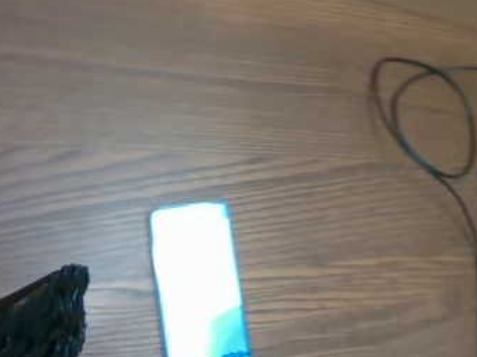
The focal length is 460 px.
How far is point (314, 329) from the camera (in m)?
0.467
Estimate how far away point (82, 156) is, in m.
0.416
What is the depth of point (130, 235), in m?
0.412
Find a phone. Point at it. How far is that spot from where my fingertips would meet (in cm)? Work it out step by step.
Where the fingertips would meet: pixel (303, 297), depth ≈ 9.5 cm
Phone: pixel (192, 246), depth ≈ 42.8 cm
Forward = object depth - fingertip depth = 42.8 - 9.5 = 33.3 cm
Right of the fingertips ≈ -10.7 cm
Down from the fingertips ≈ 7.0 cm
Distance = sqrt(forward^2 + right^2 + down^2) = sqrt(33.3^2 + (-10.7)^2 + 7.0^2) = 35.7 cm
